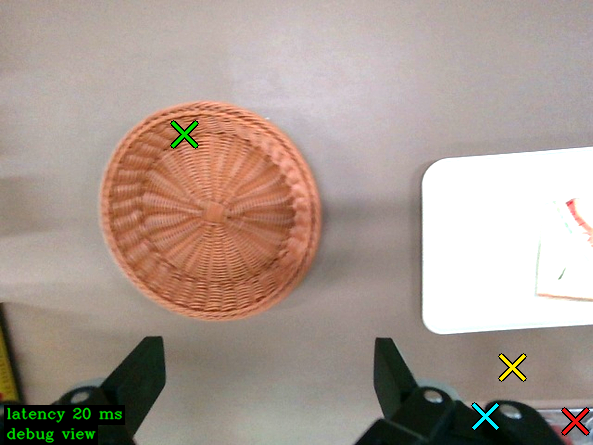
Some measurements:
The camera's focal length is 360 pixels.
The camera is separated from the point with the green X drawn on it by 48.1 cm.
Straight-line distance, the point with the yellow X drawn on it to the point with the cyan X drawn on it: 58.0 cm.
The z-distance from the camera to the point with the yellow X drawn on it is 56.9 cm.
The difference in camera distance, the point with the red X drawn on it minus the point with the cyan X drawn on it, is 48.6 cm.
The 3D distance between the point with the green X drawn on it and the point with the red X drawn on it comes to 75.2 cm.
